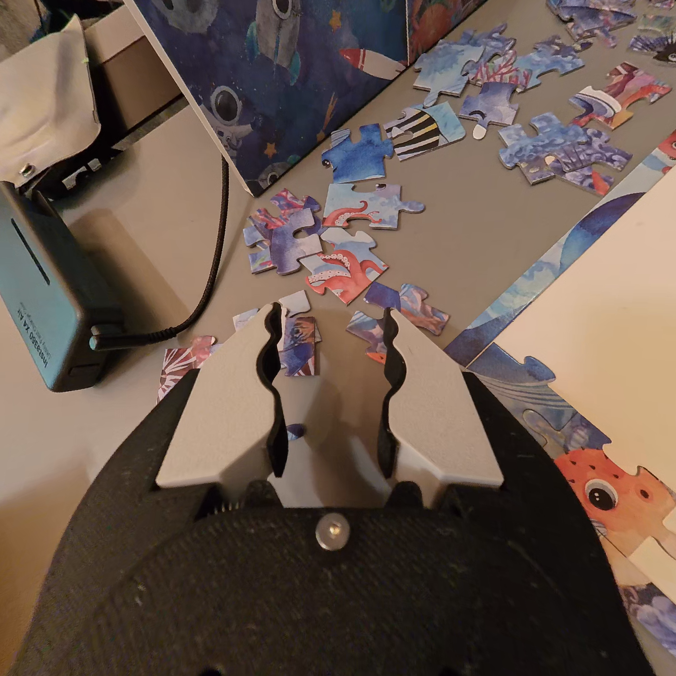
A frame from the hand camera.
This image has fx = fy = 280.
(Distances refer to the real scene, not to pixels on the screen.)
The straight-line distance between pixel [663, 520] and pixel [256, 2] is 29 cm.
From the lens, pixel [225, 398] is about 8 cm away.
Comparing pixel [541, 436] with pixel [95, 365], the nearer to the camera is pixel [541, 436].
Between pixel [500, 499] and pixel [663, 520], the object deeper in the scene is pixel [663, 520].
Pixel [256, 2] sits 13 cm from the camera.
